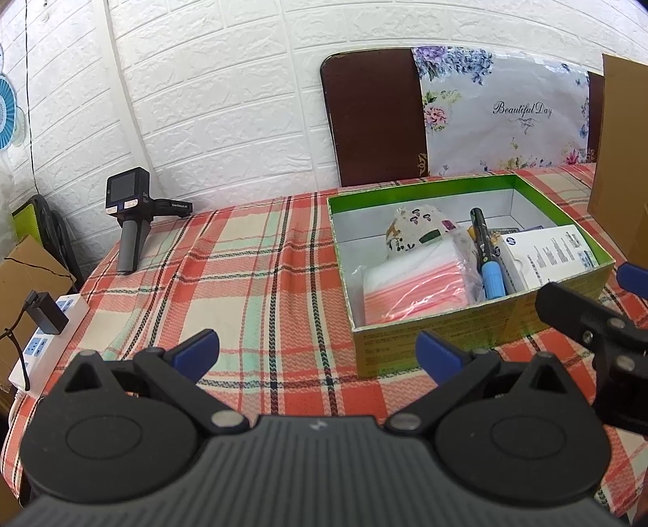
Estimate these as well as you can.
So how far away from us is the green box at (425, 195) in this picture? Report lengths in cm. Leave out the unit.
36.8
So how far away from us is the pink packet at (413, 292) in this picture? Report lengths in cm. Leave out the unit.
23.5
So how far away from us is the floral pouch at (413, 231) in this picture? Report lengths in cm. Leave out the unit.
29.1
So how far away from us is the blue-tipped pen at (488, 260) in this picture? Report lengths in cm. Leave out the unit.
24.5
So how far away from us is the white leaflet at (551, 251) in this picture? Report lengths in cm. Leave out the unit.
22.6
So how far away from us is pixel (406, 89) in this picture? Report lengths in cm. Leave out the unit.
45.2
